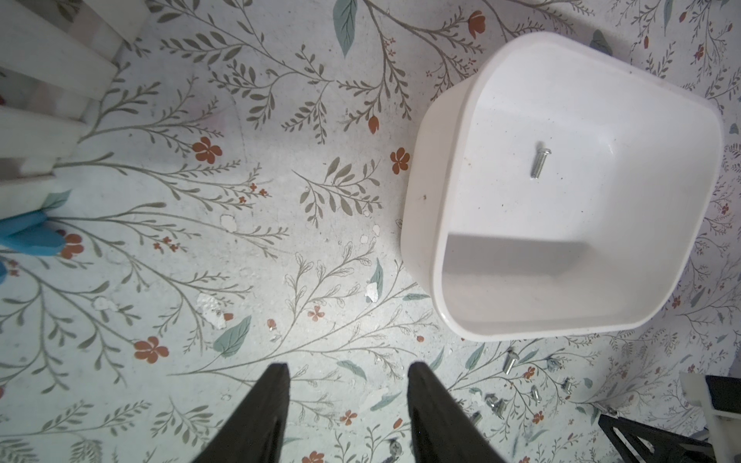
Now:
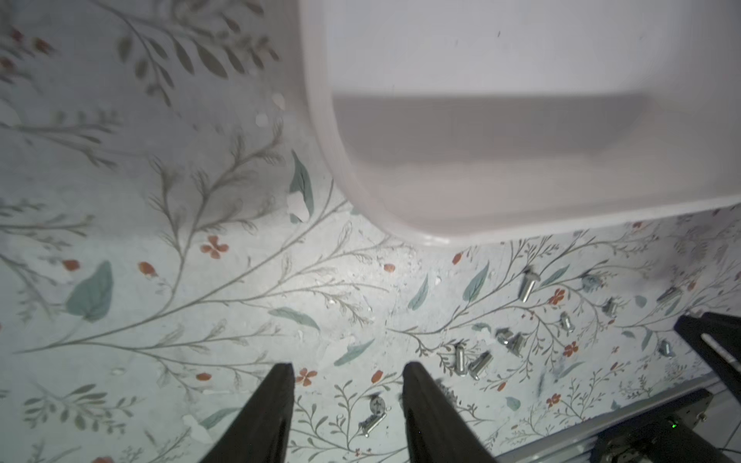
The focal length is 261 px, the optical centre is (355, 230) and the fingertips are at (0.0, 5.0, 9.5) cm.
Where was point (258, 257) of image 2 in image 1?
[340, 323]
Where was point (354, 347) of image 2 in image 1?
[386, 396]
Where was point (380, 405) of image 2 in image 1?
[397, 448]
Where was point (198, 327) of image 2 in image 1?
[289, 369]
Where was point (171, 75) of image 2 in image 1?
[323, 211]
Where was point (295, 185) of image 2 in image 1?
[373, 279]
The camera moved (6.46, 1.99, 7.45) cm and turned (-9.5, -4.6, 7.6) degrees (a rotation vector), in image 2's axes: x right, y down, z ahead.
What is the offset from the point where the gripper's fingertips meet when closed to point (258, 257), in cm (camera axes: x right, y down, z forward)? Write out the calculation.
In image 1: (340, 323)
Lens distortion: small
Without the rotation = (340, 323) rotated by (9.5, 4.6, -7.6) degrees = (370, 276)
Shift in x = 370 − 258 = 112 px
Pixels from centre = 370 − 355 = 15 px
Depth = (focal length × move right − pixels from centre × move ahead) ÷ shift = (261 × 6.46 − 15 × 7.45) ÷ 112 = (1686.06 − 111.75) ÷ 112 = 1574.31 ÷ 112 = 14.1 cm
Right of the camera = (x − centre x) × depth ÷ focal length = (258 − 355) × 14.1 ÷ 261 = -5.2 cm
Down from the camera = (y − centre y) × depth ÷ focal length = (257 − 230) × 14.1 ÷ 261 = 1.5 cm
From the fingertips = (right, down, depth) − fingertips = (-5.2, 1.5, 14.1) − (0.0, 5.0, 9.5) = (-5.2, -3.5, 4.6) cm
Between the fingers? no
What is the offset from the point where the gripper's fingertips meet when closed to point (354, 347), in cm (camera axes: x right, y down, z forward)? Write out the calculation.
In image 1: (386, 396)
Lens distortion: small
Without the rotation = (386, 396) rotated by (9.5, 4.6, -7.6) degrees = (422, 336)
Shift in x = 422 − 354 = 68 px
Pixels from centre = 422 − 355 = 67 px
Depth = (focal length × move right − pixels from centre × move ahead) ÷ shift = (261 × 6.46 − 67 × 7.45) ÷ 68 = (1686.06 − 499.15) ÷ 68 = 1186.91 ÷ 68 = 17.5 cm
Right of the camera ≈ -0.1 cm
Down from the camera ≈ 7.3 cm
From the fingertips = (right, down, depth) − fingertips = (-0.1, 7.3, 17.5) − (0.0, 5.0, 9.5) = (-0.1, 2.3, 8.0) cm
Between the fingers? no
